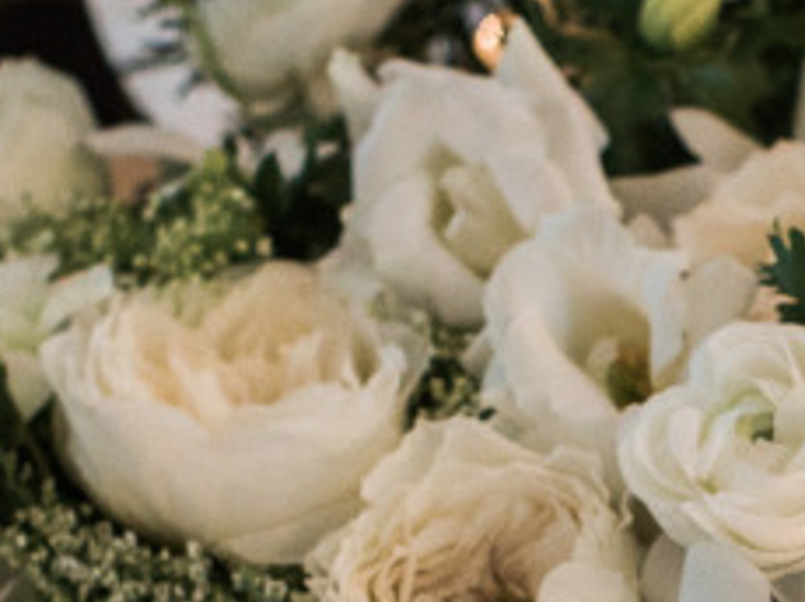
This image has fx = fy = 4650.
Query: The white rose at [229, 407] to the spot at [470, 600], how far? A rough figure will do.
Result: Looks like 6 centimeters.
Query: From this vantage point, how far off is the white rose at [229, 407]? A rough figure will do.
Result: Maybe 90 centimeters.
Query: What's the camera's distance to the spot at [428, 288]? A rough figure will do.
Result: 93 centimeters or so.
Query: Find the depth of the spot at [295, 337]. A rough figure will do.
Result: Depth: 93 centimeters.
Query: distance from the spot at [435, 327] to the spot at [295, 337]? A rough figure will do.
Result: That's roughly 3 centimeters.
Query: Does the spot at [470, 600] fall at a range of less than 40 centimeters from the camera? Reply YES or NO.
Result: NO
Query: Please tell me the depth of the spot at [435, 327] as seen from the camera. A rough figure will do.
Result: Approximately 94 centimeters.
